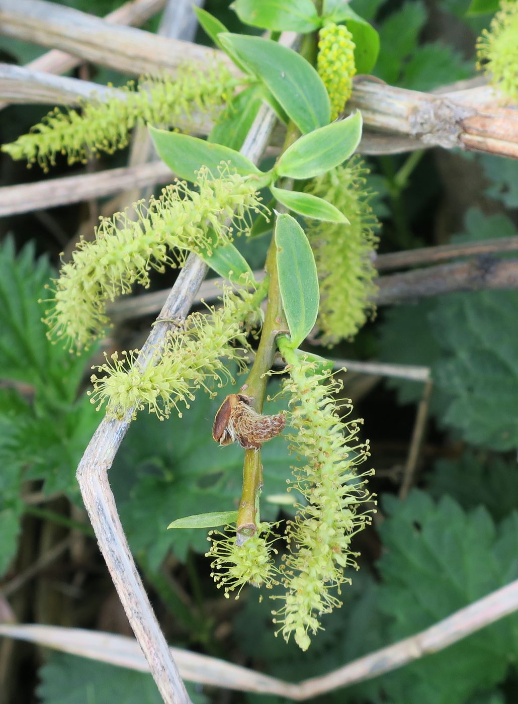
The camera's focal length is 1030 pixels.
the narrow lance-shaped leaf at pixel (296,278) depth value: 16 cm
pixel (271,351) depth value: 16 cm
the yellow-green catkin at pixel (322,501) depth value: 14 cm
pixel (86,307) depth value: 16 cm
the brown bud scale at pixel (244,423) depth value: 15 cm
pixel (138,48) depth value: 21 cm
